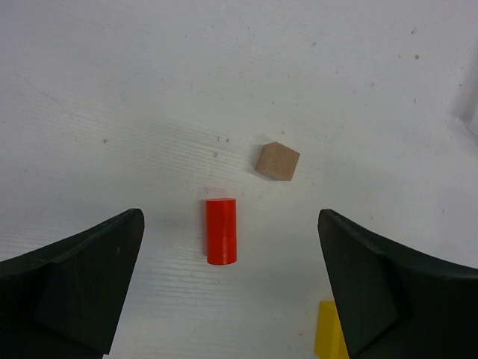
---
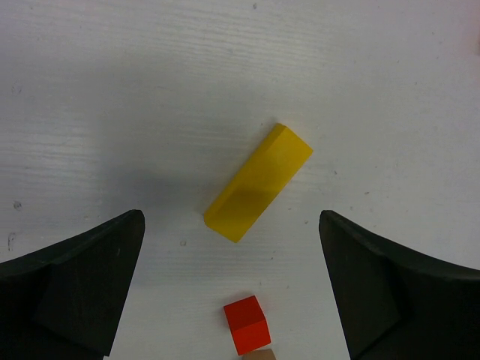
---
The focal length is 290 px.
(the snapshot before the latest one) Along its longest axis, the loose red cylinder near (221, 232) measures 52 mm.
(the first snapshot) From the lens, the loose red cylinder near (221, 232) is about 225 mm away.
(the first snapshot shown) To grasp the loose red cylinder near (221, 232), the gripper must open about 24 mm.
